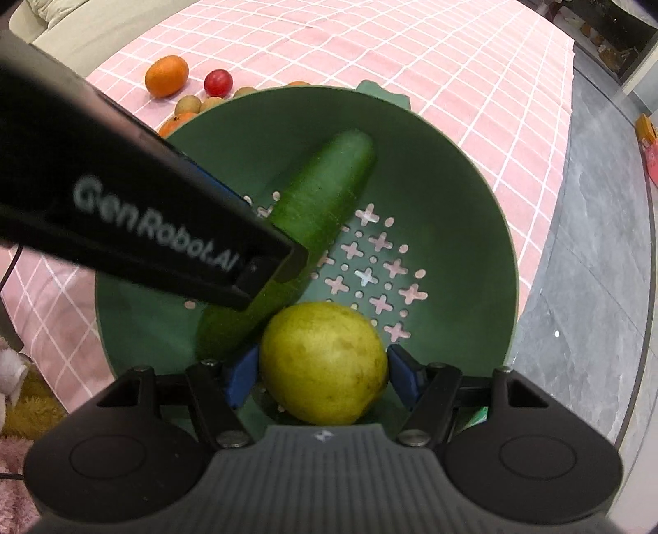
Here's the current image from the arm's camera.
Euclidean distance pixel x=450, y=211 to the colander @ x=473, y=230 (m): 0.018
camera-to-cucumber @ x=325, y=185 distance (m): 0.158
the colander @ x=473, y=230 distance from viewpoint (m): 0.153
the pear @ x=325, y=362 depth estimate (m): 0.110
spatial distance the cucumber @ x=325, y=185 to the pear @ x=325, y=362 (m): 0.093
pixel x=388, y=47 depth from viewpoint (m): 0.290
